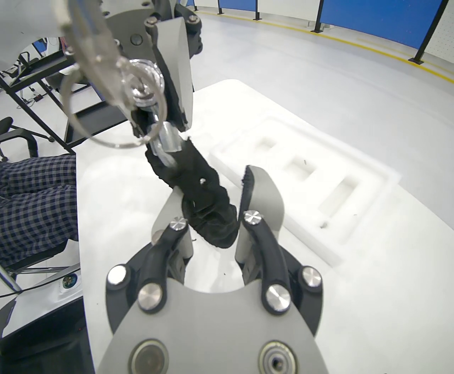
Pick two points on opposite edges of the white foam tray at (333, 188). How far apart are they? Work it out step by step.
Actual size ≈ 30.4 cm
Edges: (236, 133), (368, 222)
Size in the image = √((368 - 236)² + (222 - 133)²) = 159 px
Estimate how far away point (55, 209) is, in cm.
45.5
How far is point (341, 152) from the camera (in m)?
0.326
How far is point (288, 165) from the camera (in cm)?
33.4
